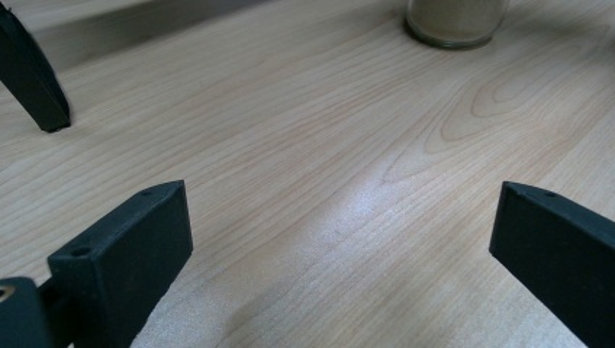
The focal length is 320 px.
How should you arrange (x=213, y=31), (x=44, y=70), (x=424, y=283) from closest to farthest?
(x=424, y=283), (x=44, y=70), (x=213, y=31)

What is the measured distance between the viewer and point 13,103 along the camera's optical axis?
150 millimetres

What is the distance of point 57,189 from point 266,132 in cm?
8.1

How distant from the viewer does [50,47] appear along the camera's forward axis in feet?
0.619

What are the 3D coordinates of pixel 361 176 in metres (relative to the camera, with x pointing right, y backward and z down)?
(0.020, -0.119, 0.001)

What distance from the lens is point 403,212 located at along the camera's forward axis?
0.108 meters

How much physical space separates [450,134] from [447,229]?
49mm

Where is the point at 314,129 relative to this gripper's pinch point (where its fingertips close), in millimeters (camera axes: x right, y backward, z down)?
(-7, -23, -27)

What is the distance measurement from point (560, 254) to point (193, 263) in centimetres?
9.2

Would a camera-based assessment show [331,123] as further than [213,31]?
No

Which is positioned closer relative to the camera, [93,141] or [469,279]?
[469,279]

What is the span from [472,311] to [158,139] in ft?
0.423

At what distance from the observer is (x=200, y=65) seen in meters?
0.173

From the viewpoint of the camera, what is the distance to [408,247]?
0.099 meters

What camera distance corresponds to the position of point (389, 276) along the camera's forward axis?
93 mm

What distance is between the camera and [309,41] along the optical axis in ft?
0.626

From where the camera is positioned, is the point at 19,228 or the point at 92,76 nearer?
the point at 19,228

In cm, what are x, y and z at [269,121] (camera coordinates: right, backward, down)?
(-1.7, -14.1, -2.4)

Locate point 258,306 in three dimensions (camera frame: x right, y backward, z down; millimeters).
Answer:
(-14, -87, 37)

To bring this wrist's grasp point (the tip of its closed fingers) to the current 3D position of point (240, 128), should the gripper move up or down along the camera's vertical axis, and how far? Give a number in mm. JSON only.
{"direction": "up", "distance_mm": 28}

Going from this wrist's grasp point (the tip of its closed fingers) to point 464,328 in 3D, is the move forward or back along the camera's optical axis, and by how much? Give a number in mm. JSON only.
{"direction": "back", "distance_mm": 30}

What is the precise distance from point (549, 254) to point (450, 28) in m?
0.151

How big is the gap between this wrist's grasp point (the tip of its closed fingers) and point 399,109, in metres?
0.059

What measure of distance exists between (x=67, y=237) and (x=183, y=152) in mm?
48

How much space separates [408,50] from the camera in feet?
0.602

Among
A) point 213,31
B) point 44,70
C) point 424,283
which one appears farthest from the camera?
point 213,31

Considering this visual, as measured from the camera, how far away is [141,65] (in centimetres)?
17.3
